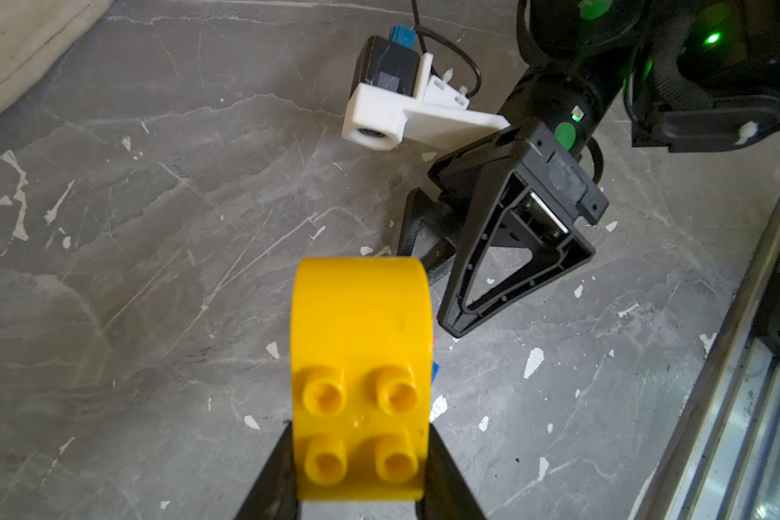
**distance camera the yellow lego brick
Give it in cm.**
7.6 centimeters

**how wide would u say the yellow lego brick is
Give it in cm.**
3.2 centimeters

